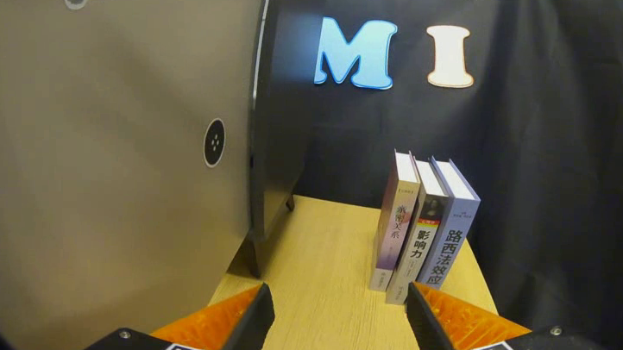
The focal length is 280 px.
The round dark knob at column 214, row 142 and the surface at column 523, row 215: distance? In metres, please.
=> The distance is about 0.872 m.
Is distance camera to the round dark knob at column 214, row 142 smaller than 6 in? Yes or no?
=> no
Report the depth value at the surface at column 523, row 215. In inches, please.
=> It's about 26.1 in away.
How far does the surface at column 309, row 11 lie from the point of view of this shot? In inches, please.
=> 14.9 in or so.
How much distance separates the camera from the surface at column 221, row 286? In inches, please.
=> The depth is 16.6 in.
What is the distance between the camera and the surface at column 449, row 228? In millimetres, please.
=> Approximately 297 mm.
